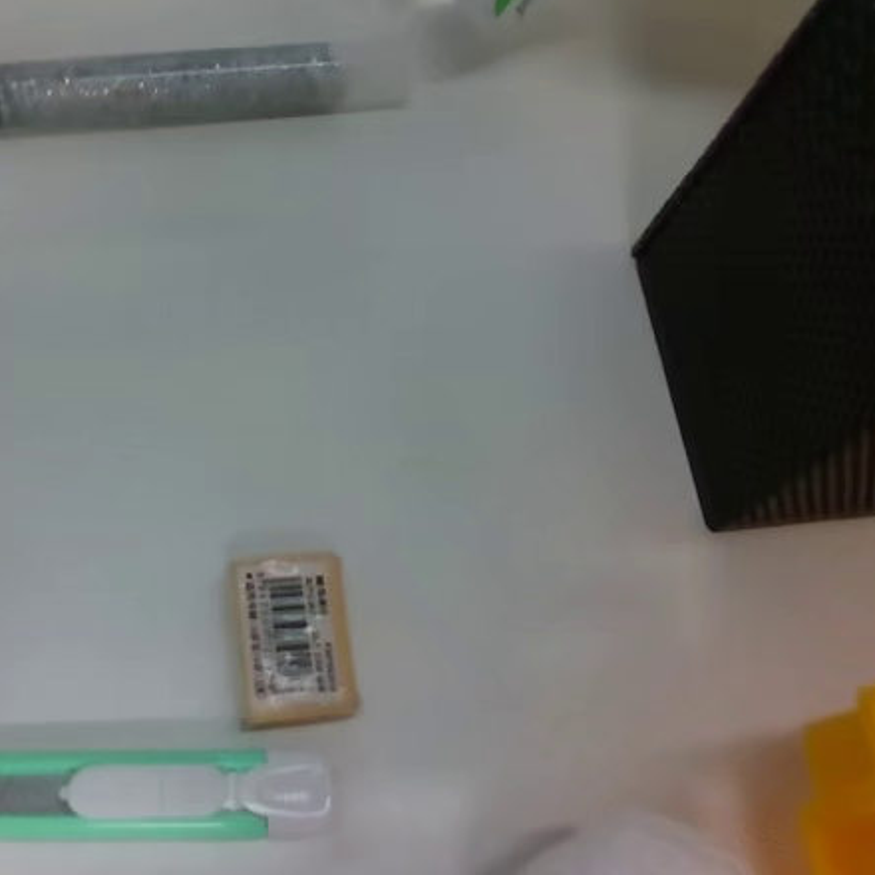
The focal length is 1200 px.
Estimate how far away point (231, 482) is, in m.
0.26
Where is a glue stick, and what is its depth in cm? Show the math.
Pixel: (102, 88)
Edges: (124, 57), (128, 128)
Apparent span = √((128 - 124)² + (128 - 57)²) = 71 px
Real span ≈ 1.6 cm
Distance = focal length × real span / apparent span = 1200 × 1.6 / 71 = 27.0 cm
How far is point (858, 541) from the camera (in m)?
0.27
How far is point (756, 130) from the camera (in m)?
0.23
